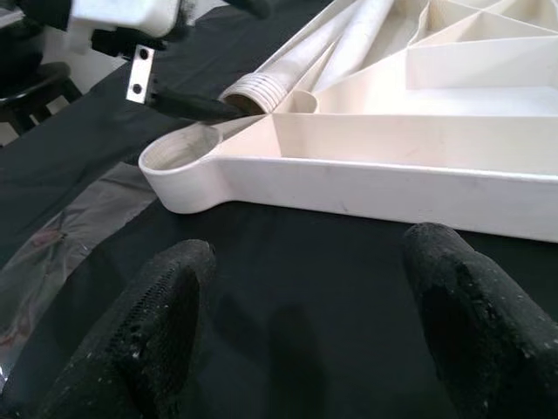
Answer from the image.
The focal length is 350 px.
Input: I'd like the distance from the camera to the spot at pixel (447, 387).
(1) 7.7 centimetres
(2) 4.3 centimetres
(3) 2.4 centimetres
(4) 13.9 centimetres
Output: 1
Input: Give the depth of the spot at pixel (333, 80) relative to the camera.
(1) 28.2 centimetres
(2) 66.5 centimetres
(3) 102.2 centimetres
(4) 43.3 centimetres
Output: 1
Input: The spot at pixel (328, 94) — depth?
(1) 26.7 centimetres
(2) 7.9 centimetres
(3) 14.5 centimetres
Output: 1
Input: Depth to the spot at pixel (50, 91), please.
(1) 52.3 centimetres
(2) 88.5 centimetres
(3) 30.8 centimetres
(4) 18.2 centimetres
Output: 2
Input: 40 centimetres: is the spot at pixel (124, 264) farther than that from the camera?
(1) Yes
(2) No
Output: 2
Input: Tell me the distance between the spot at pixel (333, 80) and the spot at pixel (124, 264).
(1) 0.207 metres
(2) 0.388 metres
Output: 1
